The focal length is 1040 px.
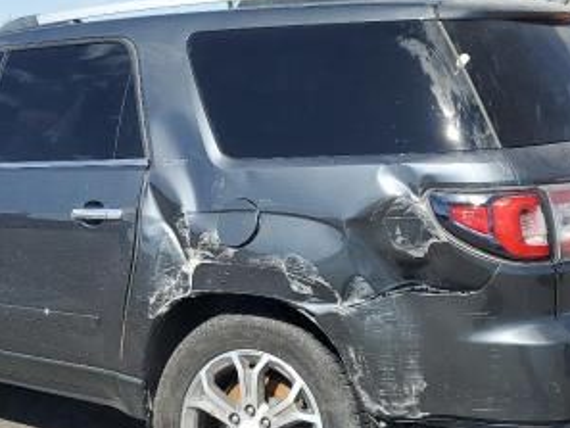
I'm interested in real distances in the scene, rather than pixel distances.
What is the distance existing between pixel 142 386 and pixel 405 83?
4.78ft

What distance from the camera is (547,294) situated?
305 cm

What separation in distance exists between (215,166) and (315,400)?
33.9 inches

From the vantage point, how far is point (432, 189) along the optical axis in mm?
3115

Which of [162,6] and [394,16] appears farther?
[162,6]

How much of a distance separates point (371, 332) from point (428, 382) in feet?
0.74

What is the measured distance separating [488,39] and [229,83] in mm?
889

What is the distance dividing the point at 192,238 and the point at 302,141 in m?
0.50

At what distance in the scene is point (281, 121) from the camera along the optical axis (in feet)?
11.4

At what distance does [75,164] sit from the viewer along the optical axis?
13.0 feet

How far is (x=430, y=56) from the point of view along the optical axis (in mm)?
3293

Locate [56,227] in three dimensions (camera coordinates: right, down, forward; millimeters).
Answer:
(-869, 50, 3909)

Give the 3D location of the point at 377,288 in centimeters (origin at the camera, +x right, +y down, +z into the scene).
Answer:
(28, 23, 318)

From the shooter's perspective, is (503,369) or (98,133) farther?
(98,133)

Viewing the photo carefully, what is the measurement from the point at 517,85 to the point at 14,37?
84.6 inches

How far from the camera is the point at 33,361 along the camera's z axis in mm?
4089

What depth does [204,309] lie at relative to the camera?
143 inches

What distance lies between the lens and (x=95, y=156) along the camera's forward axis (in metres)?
3.92

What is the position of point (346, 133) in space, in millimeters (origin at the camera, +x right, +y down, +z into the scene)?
(194, -256, 3343)

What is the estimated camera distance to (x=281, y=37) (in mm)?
3592

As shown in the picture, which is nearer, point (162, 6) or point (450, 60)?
point (450, 60)
